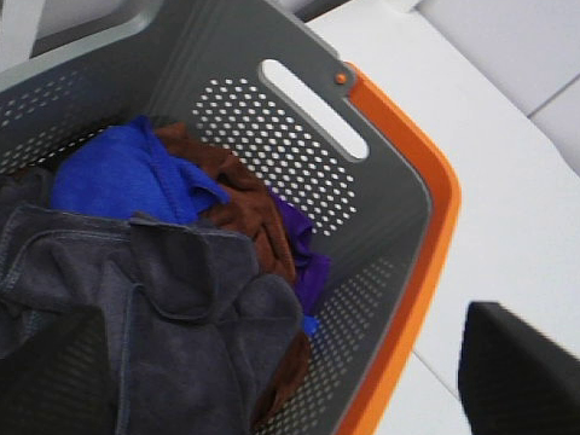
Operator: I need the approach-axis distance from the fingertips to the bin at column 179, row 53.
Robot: 40.6cm.
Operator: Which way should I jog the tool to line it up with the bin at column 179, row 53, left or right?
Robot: Left.
